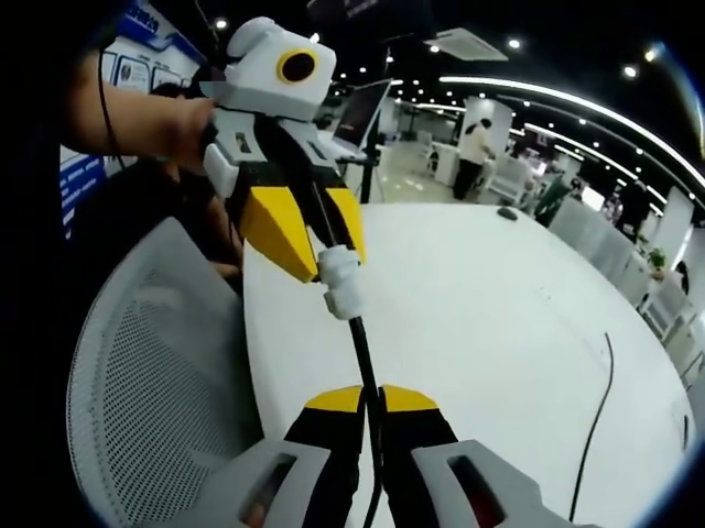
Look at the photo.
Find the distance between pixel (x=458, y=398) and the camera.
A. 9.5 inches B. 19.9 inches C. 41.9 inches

A. 9.5 inches

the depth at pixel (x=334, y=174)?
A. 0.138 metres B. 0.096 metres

A. 0.138 metres

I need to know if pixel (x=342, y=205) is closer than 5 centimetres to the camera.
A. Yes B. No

B. No

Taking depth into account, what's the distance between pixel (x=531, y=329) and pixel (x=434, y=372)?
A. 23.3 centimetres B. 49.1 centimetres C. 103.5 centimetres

A. 23.3 centimetres

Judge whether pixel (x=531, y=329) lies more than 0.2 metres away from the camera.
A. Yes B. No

A. Yes

